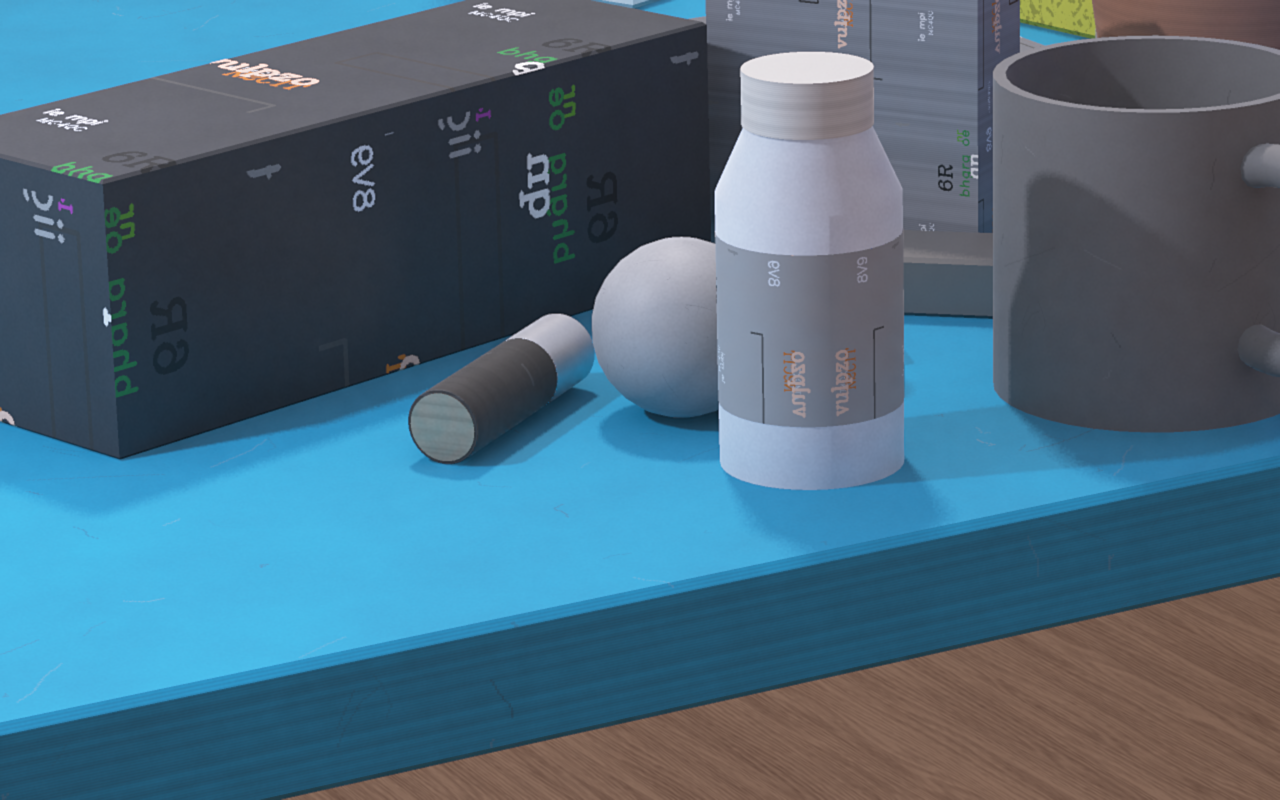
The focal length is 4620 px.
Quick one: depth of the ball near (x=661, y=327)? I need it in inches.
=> I'd say 42.5 in.
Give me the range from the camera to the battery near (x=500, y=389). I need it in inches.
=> Somewhere near 42.6 in.
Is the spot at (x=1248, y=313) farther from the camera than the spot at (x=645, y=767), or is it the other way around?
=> The spot at (x=645, y=767) is further.
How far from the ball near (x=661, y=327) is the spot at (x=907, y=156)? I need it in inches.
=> The distance is about 5.7 in.
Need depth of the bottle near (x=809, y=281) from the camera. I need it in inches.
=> The bottle near (x=809, y=281) sits about 40.8 in away.
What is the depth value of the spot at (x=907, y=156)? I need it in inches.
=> Approximately 47.4 in.
